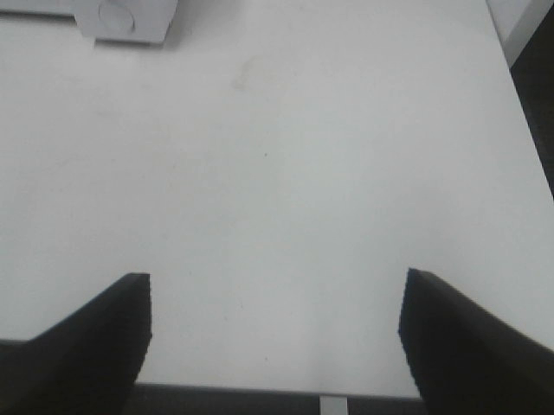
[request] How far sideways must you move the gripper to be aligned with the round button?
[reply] Left 162 millimetres
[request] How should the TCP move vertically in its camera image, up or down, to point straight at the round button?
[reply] Up
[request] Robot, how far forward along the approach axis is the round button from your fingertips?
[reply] Around 394 millimetres
